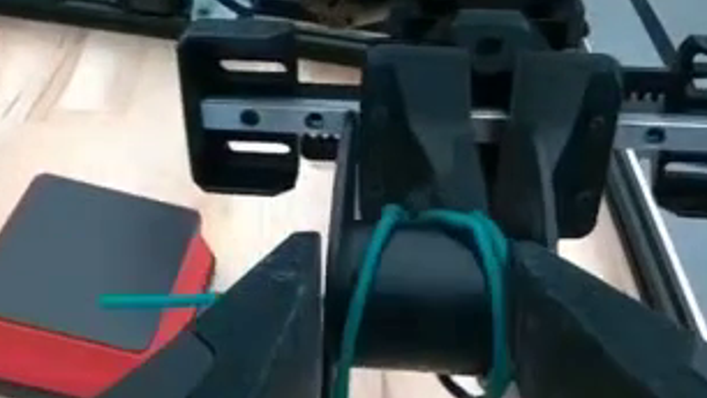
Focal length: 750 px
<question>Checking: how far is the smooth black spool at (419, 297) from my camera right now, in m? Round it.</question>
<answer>0.13</answer>
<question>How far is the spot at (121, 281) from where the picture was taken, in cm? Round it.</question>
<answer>37</answer>
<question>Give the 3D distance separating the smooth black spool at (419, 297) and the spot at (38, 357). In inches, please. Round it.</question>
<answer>11</answer>
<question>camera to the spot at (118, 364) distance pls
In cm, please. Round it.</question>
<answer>36</answer>
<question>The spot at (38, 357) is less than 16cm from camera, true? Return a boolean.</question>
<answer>False</answer>
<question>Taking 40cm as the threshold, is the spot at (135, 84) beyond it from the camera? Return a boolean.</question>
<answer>True</answer>
